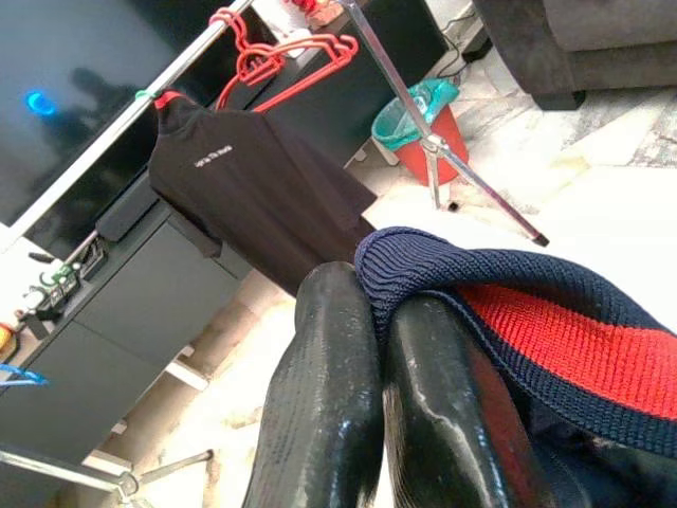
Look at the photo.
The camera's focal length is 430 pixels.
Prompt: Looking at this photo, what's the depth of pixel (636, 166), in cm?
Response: Estimated at 102.6 centimetres.

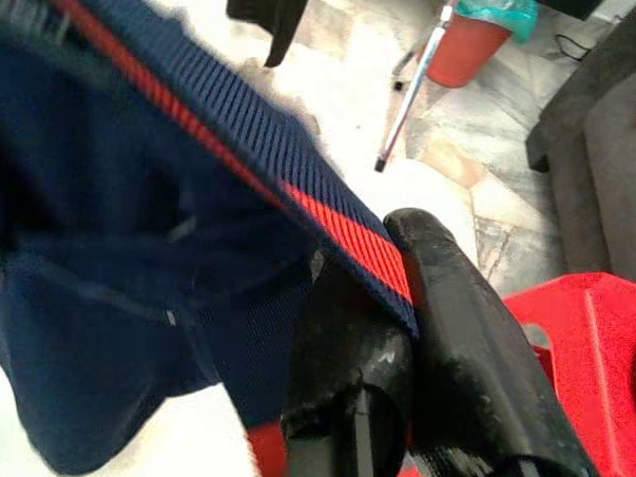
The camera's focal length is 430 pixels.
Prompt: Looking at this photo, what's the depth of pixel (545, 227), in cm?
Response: Estimated at 115.4 centimetres.

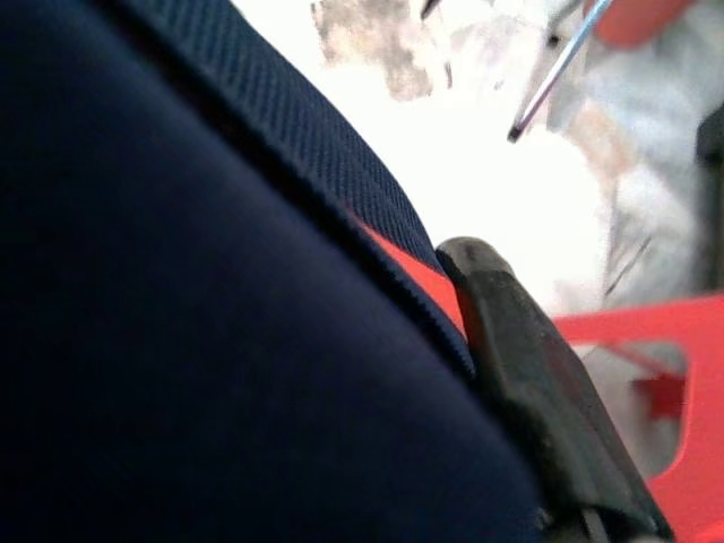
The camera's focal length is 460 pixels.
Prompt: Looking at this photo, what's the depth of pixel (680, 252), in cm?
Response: Estimated at 101.0 centimetres.

